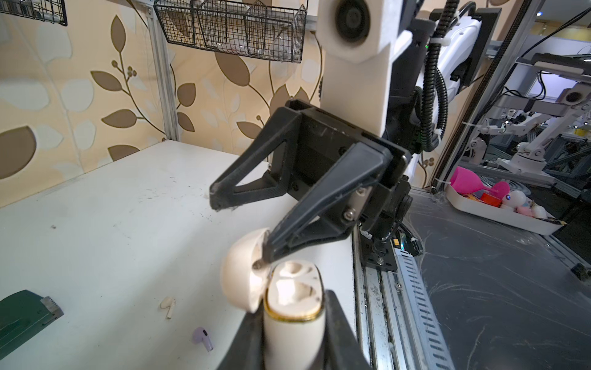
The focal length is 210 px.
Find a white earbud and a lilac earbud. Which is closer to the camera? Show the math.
White earbud: pixel (168, 305), depth ≈ 29.3 cm
Lilac earbud: pixel (202, 336), depth ≈ 26.5 cm
Depths: 26.5 < 29.3
Closer: lilac earbud
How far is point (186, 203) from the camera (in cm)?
48.7
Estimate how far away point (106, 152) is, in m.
0.601
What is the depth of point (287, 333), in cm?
6.5
